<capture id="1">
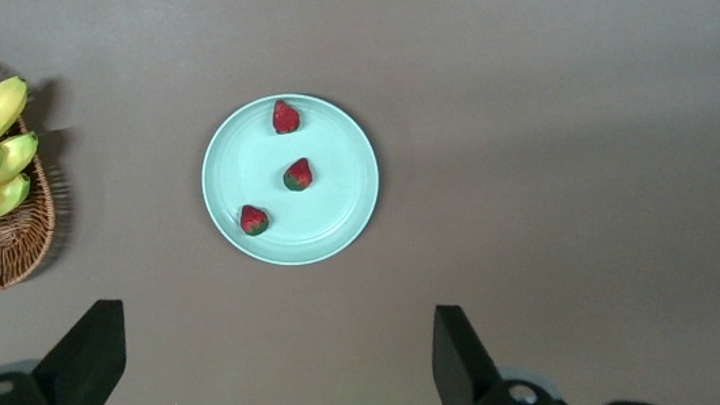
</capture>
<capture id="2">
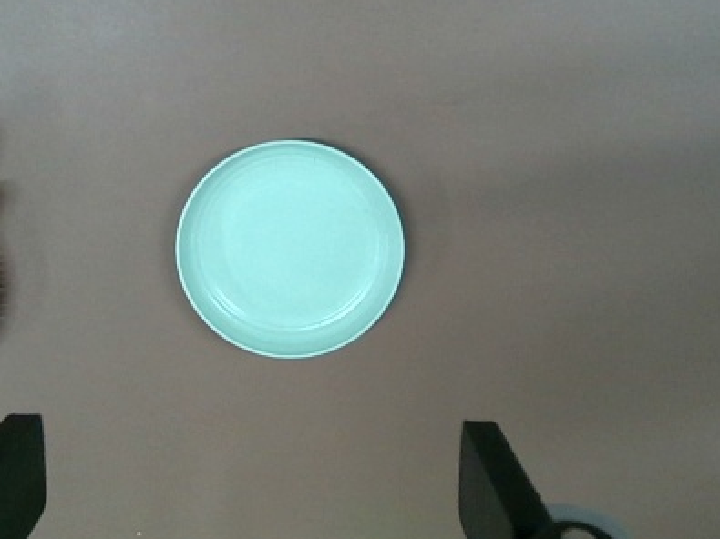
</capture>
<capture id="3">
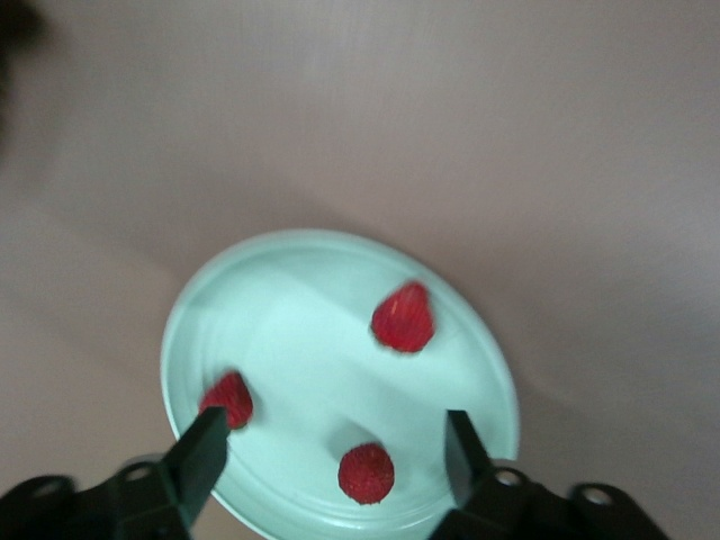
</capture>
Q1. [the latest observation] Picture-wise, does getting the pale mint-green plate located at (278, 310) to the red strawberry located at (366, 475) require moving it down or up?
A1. down

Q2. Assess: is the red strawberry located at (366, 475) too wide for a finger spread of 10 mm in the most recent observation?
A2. yes

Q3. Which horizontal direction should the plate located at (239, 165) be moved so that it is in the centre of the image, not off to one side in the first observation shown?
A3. right

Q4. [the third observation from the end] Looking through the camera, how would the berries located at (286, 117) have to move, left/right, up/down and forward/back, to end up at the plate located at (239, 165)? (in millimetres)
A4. left 55 mm / down 54 mm / forward 30 mm

